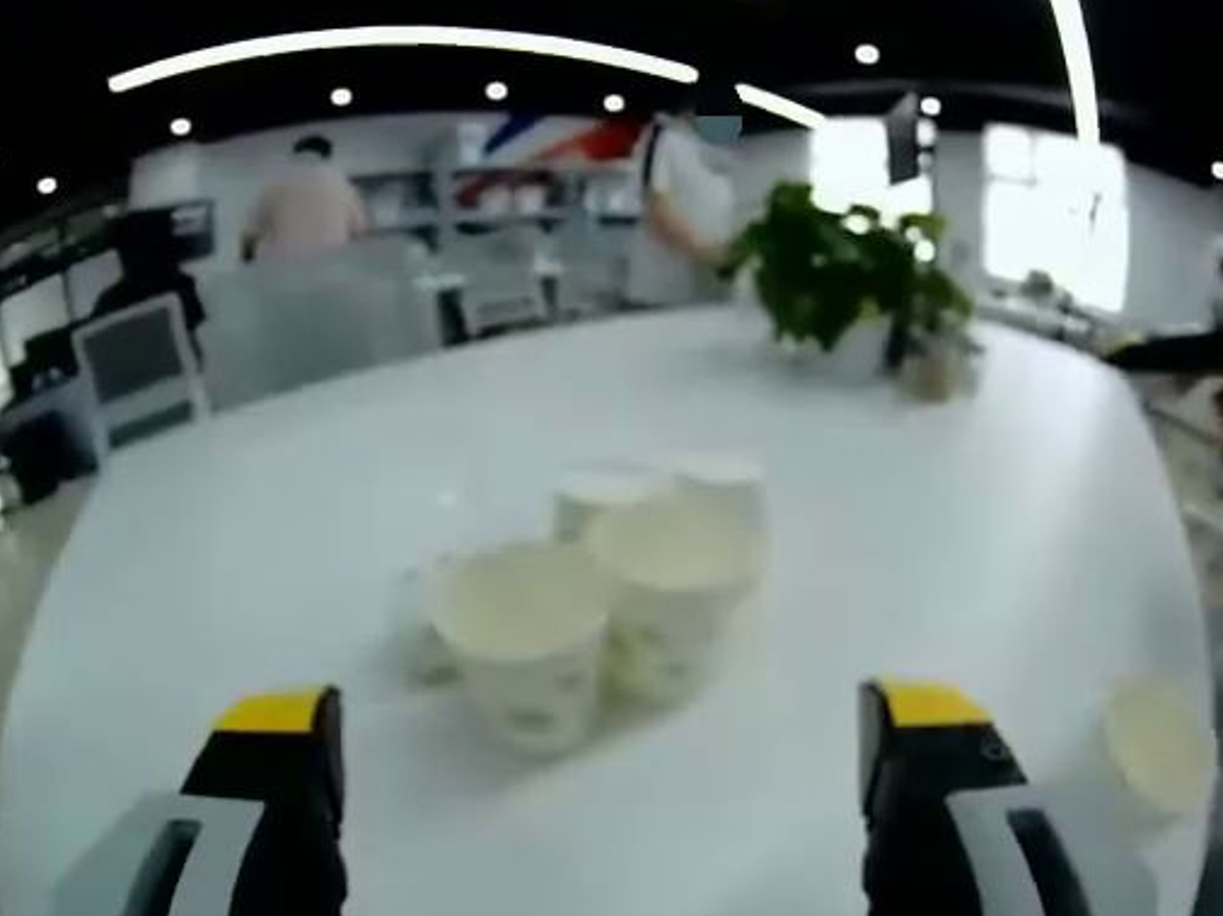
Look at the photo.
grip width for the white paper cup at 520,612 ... 0.059 meters
